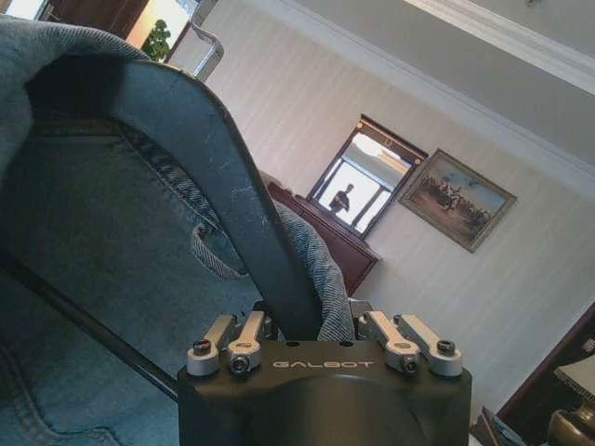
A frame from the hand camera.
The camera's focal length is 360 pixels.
Prompt: What is the distance between the camera and the point at 553,308?
Response: 10.1 ft

Prompt: What is the distance between the camera and the point at 360,98?
Response: 11.8 ft

Prompt: What is the distance between the camera and the point at 473,270?
Response: 10.7 ft

